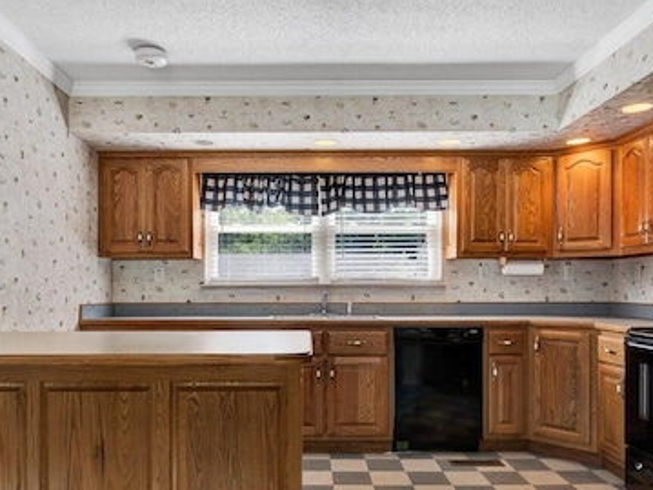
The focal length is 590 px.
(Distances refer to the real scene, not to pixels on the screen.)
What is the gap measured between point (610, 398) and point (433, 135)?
2018mm

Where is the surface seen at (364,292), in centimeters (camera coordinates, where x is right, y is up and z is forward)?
(31, -39, 476)

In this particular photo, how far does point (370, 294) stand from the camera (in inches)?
187

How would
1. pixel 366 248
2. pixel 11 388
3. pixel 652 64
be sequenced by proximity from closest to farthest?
pixel 11 388 < pixel 652 64 < pixel 366 248

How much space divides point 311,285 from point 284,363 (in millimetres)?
2727

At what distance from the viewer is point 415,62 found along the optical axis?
379cm

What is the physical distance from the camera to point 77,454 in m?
2.12

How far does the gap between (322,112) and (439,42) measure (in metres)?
0.89

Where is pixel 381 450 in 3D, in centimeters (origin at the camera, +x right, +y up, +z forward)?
(38, -145, 406)

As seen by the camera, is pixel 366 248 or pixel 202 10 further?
pixel 366 248

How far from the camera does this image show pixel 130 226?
14.5 ft

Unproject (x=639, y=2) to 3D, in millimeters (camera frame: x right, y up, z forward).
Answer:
(1515, 1161, 3011)

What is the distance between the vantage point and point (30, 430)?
6.93ft

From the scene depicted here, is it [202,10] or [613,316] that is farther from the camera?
[613,316]

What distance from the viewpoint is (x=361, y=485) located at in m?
3.35

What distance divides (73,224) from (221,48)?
4.95ft

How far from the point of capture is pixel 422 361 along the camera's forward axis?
13.5 ft

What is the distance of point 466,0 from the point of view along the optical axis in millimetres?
2956

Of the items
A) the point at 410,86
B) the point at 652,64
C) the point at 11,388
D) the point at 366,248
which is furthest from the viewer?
the point at 366,248

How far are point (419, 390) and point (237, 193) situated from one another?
2026mm

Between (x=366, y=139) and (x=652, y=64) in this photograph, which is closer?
(x=652, y=64)

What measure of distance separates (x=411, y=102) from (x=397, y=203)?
0.88 m

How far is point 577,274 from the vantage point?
4.73 metres
